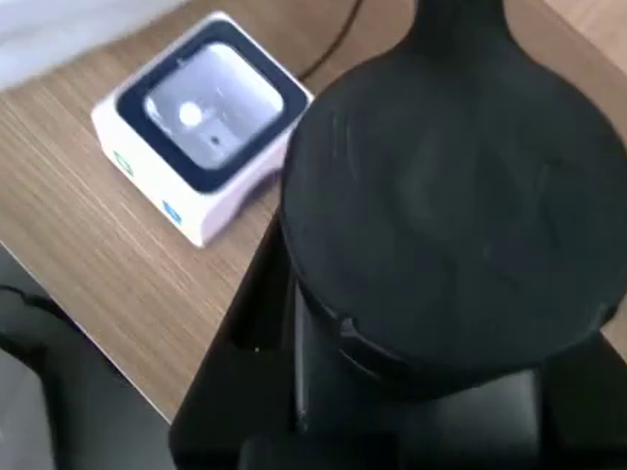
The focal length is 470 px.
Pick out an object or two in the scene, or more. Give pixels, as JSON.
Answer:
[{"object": "scanner", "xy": [203, 113]}]

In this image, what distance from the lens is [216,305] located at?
318mm

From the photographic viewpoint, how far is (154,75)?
1.007 feet

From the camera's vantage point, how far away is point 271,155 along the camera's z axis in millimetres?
306

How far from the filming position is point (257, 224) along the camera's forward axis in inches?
13.15
